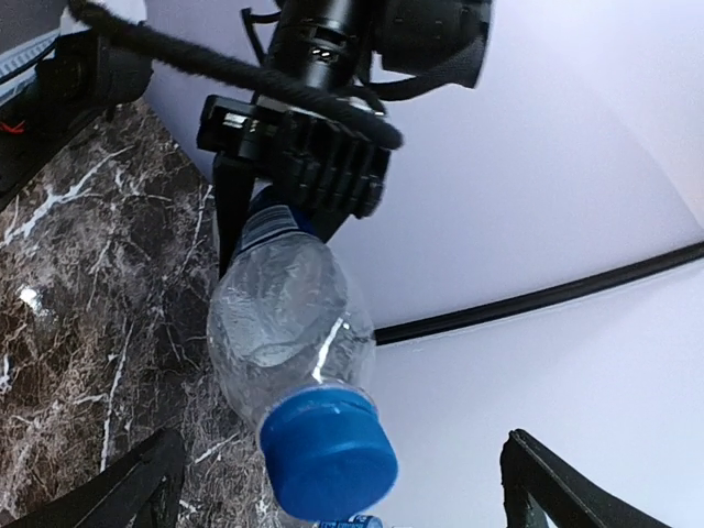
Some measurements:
Operator here: in the gripper camera, should I jog up or down to aim at the bottle at pixel 292,347?
The gripper should go up.
is the bottle at pixel 292,347 left of the jaws
True or false?
True
how far is the bottle at pixel 292,347 in front of gripper along the direction its pointing
A rough figure will do.
About 0.02 m along the axis.
